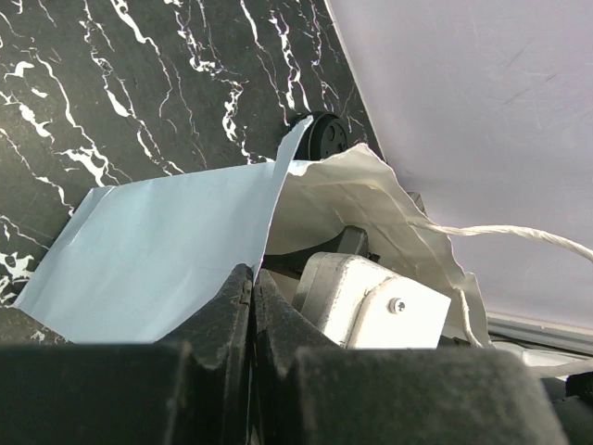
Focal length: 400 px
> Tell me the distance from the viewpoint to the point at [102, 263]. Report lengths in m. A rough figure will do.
Its depth is about 0.23 m.
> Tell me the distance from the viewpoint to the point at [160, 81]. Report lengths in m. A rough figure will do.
Its depth is about 0.38 m.
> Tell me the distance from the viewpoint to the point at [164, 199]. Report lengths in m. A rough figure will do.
Its depth is about 0.22 m.
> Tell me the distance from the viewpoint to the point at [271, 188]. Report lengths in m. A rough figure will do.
Its depth is about 0.16 m.
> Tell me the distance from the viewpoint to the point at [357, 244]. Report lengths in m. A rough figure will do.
Its depth is about 0.19 m.
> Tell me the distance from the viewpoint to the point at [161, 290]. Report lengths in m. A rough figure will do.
Its depth is about 0.18 m.
